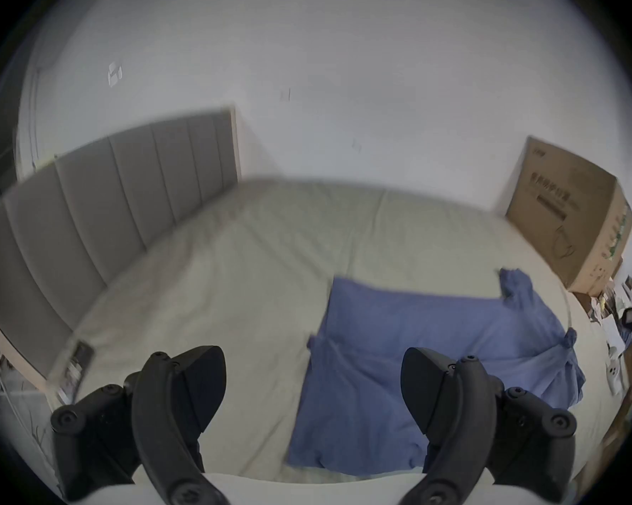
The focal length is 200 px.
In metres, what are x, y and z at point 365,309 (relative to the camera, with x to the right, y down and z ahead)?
(0.084, 0.097, 0.327)

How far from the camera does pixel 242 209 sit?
64.4 cm

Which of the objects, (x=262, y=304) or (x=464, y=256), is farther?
(x=464, y=256)

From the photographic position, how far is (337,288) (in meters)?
0.36

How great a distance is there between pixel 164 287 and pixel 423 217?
2.566 feet

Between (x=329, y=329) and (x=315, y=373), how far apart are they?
0.245 ft

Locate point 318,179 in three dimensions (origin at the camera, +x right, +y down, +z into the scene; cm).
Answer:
(1.3, -35.5, 93.8)

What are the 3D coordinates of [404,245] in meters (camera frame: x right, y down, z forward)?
(0.229, -0.018, 0.491)

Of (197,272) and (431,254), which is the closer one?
(197,272)

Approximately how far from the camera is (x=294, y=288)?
1.204 feet

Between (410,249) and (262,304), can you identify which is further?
(410,249)

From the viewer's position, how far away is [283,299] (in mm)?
345

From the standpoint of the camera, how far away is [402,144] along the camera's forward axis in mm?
770

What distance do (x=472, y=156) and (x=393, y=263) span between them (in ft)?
2.65

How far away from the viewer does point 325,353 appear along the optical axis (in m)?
0.27

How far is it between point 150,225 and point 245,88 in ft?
2.46

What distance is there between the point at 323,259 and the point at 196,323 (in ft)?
0.94

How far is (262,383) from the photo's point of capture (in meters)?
0.23

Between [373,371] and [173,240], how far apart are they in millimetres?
590

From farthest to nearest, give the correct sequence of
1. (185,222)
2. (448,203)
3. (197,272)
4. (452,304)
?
(448,203) > (185,222) > (197,272) > (452,304)

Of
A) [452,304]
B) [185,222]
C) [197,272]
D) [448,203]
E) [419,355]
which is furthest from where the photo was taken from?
[448,203]

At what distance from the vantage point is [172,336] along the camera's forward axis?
26.3 centimetres

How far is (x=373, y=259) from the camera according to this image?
17.29 inches
